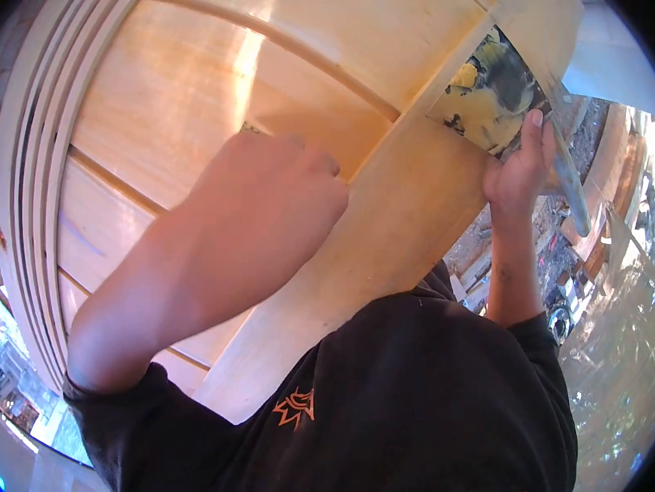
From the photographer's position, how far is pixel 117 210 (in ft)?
0.718

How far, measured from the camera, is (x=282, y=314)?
0.286 meters

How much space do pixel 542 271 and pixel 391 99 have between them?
95.79 inches

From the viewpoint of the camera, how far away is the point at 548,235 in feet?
5.014

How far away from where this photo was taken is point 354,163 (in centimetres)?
23.1

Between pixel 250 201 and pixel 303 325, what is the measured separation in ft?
0.728

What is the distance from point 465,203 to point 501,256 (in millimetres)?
73

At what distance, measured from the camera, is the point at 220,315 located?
0.101 metres

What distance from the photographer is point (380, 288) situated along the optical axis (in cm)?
27.8

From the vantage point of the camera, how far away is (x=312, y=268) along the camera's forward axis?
261mm

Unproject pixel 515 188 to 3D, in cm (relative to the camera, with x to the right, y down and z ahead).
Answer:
(16.9, -5.3, 17.5)

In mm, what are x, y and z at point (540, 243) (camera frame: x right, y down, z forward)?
(1793, -42, 1550)

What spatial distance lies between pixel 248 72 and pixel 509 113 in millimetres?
241

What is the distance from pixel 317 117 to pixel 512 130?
18.8cm

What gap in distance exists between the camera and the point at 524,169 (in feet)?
0.530

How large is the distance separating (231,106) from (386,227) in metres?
0.190

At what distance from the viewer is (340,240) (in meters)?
0.249

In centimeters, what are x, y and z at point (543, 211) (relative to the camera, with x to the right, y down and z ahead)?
(174.6, -29.9, 145.5)
